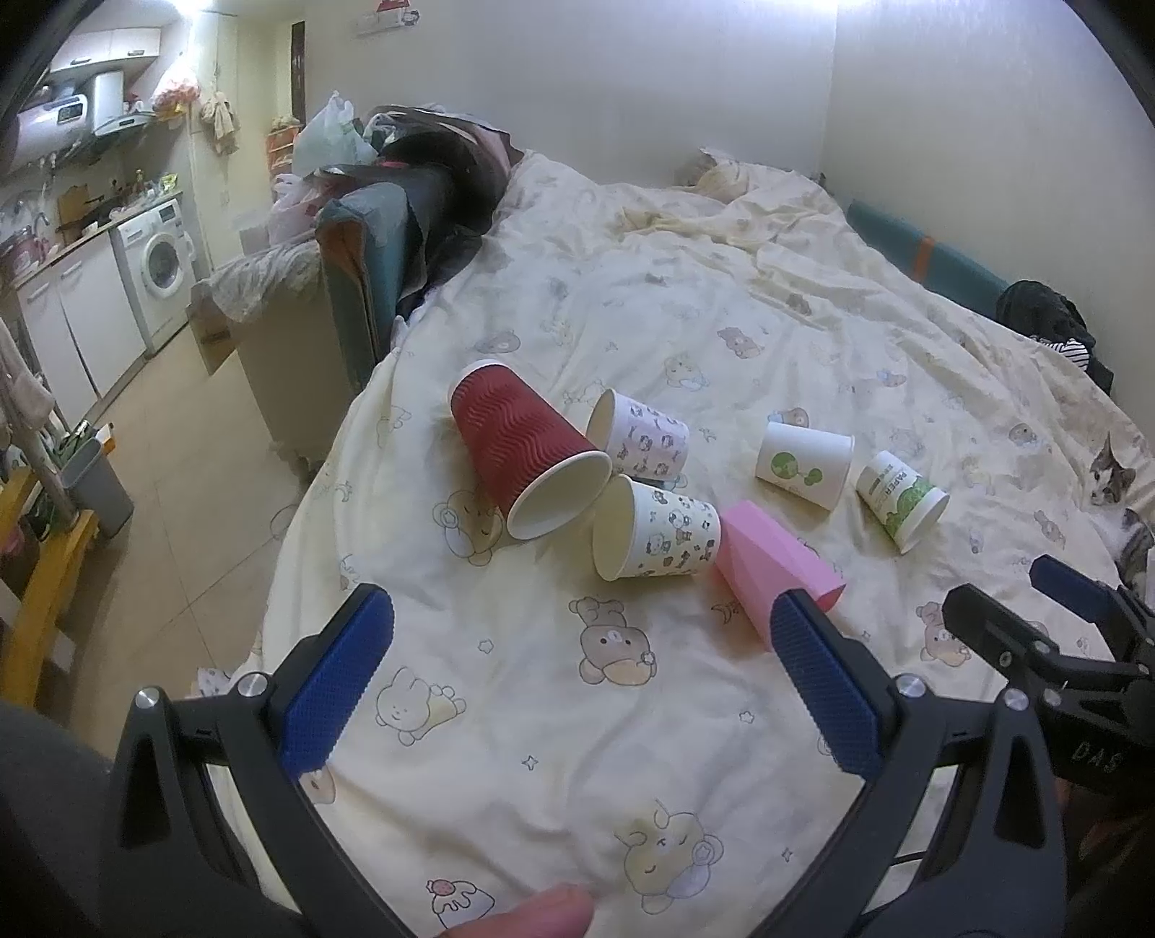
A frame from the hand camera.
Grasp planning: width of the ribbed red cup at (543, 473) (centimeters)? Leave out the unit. 7
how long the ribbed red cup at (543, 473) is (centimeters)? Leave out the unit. 14
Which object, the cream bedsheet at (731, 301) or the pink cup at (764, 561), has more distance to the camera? cream bedsheet
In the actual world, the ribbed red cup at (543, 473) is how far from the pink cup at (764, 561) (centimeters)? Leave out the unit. 15
